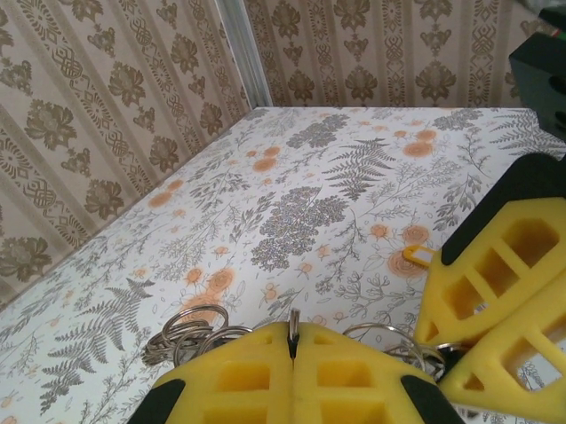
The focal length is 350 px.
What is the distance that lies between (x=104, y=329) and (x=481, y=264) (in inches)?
15.57

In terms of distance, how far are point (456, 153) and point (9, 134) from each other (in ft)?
1.968

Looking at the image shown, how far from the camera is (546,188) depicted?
0.083 meters

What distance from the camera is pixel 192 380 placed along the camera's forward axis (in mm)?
63

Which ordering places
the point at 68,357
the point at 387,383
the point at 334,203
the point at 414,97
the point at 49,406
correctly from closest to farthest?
the point at 387,383 < the point at 49,406 < the point at 68,357 < the point at 334,203 < the point at 414,97

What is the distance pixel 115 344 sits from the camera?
359mm

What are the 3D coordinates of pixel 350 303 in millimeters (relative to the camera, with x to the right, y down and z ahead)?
(63, 86, 324)

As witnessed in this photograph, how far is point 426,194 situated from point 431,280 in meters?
0.338

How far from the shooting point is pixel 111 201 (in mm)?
591

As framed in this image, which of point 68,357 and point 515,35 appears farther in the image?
point 515,35

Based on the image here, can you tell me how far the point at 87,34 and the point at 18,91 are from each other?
0.442 ft

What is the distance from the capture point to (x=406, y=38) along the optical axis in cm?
58.6

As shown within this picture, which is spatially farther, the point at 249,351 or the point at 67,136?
the point at 67,136

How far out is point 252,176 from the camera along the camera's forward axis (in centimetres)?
55.6

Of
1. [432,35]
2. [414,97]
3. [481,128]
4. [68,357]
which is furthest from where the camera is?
[414,97]

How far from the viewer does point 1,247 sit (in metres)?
0.473

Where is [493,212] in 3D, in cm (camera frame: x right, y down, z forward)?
(5.7, 0.0, 9.3)

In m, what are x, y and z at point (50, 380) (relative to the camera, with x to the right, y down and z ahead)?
(-0.232, 0.169, 0.344)

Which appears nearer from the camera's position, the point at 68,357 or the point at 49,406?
the point at 49,406

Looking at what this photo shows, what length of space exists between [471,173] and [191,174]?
438 mm

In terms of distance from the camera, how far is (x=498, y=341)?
0.281ft

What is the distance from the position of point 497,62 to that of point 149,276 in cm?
60.3

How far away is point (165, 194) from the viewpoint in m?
0.581
